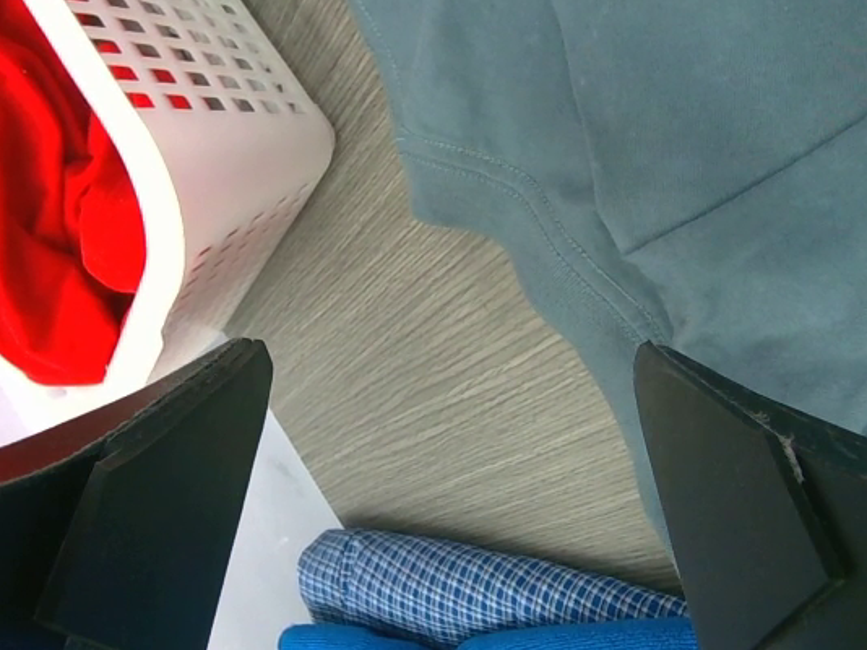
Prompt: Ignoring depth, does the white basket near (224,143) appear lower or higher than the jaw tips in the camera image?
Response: In the camera image, the white basket near (224,143) appears higher than the jaw tips.

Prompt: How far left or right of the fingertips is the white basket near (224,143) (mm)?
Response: 76 mm to the left or so.

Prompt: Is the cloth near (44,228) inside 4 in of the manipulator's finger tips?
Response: no

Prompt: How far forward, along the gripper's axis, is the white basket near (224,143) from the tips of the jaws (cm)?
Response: Something like 8.7 cm.

